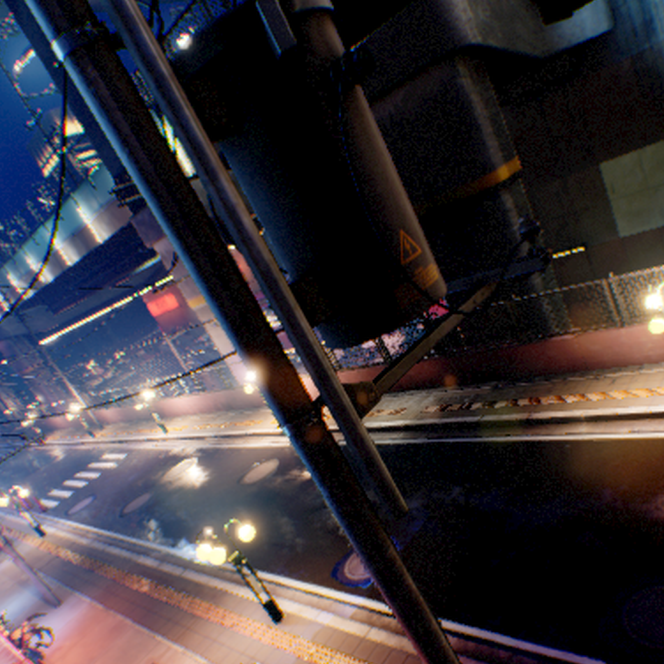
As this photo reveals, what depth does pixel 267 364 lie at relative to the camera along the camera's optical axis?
274 centimetres

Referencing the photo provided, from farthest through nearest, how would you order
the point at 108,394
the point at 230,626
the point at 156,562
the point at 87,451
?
the point at 108,394
the point at 87,451
the point at 156,562
the point at 230,626

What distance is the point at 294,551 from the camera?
12784mm

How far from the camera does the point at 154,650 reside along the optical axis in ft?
37.6

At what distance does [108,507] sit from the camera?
74.7ft

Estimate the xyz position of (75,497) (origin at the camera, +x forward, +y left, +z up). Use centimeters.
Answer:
(2671, 1170, -781)

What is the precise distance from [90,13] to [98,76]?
0.24m

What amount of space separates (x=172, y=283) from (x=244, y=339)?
701 inches

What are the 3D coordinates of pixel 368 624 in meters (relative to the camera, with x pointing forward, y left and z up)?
(9.29, -0.65, -5.14)

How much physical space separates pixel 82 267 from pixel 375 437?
93.5 ft

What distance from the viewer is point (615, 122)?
20.8 meters

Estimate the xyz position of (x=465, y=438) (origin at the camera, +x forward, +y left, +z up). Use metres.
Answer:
(13.76, -3.41, -2.75)

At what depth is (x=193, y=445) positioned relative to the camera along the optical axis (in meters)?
25.1

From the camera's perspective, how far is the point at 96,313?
54.7 metres

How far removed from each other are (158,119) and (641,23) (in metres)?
17.4

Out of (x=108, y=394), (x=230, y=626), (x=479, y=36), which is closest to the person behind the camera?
(x=230, y=626)

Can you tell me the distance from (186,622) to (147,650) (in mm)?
910

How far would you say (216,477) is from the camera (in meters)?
20.0

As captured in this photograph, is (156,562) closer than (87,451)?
Yes

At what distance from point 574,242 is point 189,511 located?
18575 mm

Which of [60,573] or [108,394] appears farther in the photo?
[108,394]

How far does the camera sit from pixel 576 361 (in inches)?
530

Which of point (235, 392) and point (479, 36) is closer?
point (479, 36)
